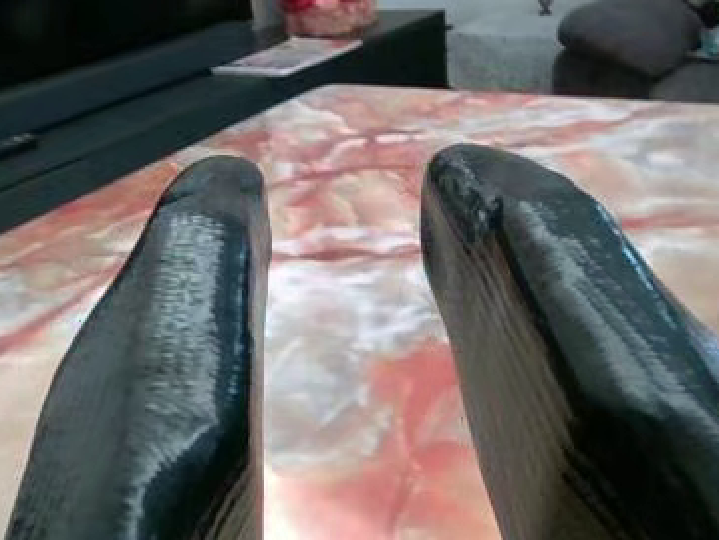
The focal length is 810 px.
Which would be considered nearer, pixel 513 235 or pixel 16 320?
pixel 513 235

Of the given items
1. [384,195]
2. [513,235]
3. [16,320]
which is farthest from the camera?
[384,195]

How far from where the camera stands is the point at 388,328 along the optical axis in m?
0.386

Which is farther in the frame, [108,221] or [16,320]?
[108,221]

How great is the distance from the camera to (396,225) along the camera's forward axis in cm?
49.3

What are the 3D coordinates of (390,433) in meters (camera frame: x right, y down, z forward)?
(0.011, 0.063, 0.318)

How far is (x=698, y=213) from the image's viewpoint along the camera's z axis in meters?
0.470

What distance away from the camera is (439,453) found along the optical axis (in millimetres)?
306

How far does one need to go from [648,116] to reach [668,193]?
152 mm

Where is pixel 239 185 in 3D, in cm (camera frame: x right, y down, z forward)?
(-1.3, -0.9, 8.4)

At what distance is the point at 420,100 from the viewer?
0.736 metres

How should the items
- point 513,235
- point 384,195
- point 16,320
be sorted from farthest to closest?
1. point 384,195
2. point 16,320
3. point 513,235

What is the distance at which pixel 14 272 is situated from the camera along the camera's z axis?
0.499 m

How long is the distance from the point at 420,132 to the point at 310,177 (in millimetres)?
115

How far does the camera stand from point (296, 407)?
0.338m

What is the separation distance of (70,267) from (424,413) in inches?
10.71

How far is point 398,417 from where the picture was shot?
1.070 ft

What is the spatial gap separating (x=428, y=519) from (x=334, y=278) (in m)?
0.182

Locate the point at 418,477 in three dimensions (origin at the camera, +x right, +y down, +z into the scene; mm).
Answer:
(20, 74, 295)

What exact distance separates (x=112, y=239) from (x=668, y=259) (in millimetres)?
338

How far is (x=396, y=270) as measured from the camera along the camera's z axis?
439 millimetres

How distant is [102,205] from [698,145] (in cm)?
42.0
